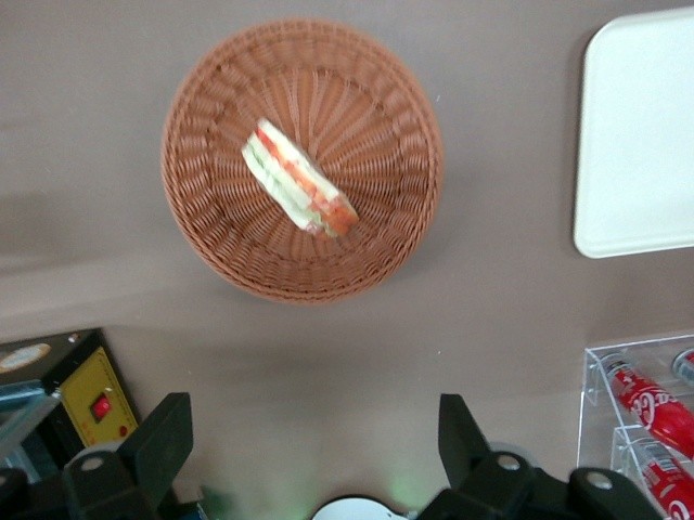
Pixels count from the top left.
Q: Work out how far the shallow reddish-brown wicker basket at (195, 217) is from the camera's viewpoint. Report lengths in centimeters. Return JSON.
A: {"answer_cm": 46.3}
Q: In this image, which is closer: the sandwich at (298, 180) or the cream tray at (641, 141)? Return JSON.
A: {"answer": "sandwich"}
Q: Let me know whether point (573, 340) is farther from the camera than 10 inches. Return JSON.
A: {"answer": true}
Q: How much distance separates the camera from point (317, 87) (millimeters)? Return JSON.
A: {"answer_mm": 450}
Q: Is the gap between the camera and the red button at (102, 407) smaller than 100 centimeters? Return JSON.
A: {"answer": true}
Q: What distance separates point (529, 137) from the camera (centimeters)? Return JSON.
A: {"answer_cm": 48.2}
